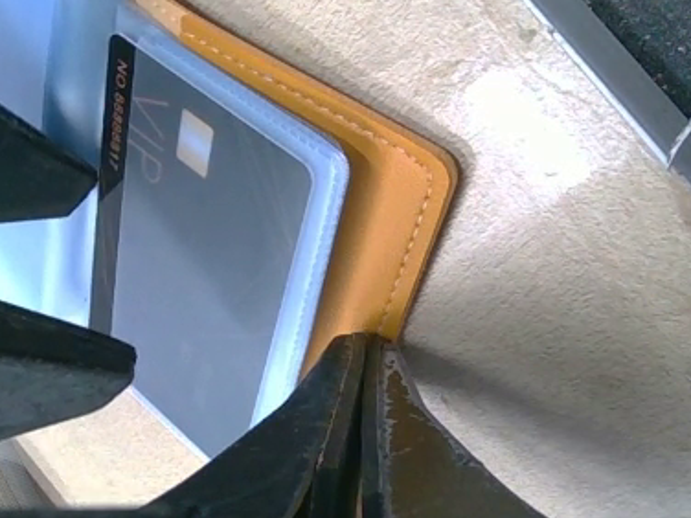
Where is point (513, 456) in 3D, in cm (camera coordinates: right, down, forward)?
(3.1, 3.6, 14.3)

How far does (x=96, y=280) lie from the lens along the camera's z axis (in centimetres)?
18.5

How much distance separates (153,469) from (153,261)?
8.0cm

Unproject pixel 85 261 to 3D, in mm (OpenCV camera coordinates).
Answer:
(-59, 0, 186)

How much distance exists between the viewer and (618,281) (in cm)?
11.8

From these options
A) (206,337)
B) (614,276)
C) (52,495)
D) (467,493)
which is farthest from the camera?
(52,495)

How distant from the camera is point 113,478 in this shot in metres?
0.240

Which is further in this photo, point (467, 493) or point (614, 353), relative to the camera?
point (614, 353)

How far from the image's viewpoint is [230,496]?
7.9 centimetres

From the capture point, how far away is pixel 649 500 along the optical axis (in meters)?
0.129

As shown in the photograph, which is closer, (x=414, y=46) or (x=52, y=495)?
(x=414, y=46)

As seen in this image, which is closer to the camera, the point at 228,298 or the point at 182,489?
the point at 182,489

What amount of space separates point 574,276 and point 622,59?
0.034 m

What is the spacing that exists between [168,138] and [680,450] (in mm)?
106

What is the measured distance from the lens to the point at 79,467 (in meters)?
0.250

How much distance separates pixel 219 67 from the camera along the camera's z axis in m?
0.141

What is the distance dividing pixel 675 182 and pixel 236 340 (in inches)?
3.54

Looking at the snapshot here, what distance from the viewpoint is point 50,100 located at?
0.558 feet

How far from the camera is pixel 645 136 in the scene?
0.108 meters

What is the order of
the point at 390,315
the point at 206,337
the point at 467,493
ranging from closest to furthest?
the point at 467,493 → the point at 390,315 → the point at 206,337

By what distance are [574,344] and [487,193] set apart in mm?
28

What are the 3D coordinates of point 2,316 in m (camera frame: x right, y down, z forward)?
(-0.053, 0.009, 0.127)
